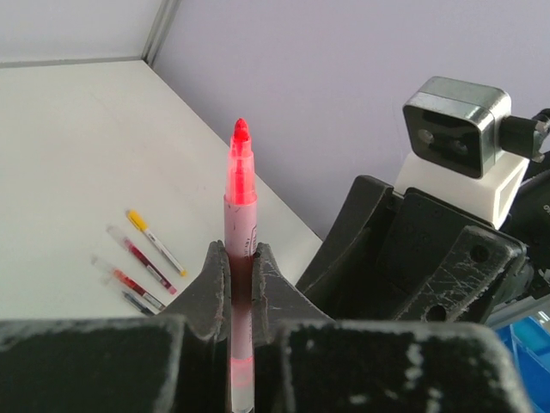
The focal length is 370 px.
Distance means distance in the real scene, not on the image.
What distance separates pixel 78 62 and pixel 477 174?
2.876 ft

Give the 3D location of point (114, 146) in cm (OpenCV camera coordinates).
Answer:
(-30.6, -11.4, 68.1)

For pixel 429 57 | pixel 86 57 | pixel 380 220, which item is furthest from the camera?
pixel 86 57

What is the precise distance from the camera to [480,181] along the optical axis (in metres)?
0.19

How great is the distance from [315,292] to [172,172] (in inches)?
23.02

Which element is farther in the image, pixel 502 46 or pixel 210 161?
pixel 210 161

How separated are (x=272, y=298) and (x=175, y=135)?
772 millimetres

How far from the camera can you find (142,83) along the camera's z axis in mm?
863

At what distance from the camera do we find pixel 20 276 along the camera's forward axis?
1.458 feet

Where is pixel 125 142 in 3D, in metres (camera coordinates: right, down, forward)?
(-0.294, -0.126, 0.706)

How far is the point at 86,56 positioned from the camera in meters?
0.82

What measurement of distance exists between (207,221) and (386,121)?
1.360 ft

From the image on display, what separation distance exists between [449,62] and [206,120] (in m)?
0.56

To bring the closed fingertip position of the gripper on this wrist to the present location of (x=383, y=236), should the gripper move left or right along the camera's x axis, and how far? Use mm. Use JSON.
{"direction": "right", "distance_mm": 75}

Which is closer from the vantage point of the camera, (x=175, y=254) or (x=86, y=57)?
(x=175, y=254)

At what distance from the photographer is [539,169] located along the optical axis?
0.23 metres

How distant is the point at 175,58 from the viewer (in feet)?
3.11

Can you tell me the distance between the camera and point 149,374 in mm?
30

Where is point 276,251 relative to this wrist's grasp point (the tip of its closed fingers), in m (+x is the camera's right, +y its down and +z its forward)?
(0.013, 0.073, 0.602)

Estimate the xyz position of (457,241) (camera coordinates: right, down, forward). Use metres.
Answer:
(0.083, 0.016, 0.174)

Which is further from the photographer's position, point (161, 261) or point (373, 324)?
point (161, 261)

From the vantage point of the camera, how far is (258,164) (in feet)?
3.10

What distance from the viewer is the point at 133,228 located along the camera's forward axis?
59.0 cm

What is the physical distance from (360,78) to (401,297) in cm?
64.5

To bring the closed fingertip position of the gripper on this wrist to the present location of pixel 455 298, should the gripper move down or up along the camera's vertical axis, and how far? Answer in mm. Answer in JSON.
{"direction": "down", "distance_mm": 22}

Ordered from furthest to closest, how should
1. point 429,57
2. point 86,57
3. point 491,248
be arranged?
point 86,57, point 429,57, point 491,248

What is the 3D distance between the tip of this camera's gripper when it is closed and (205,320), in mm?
75
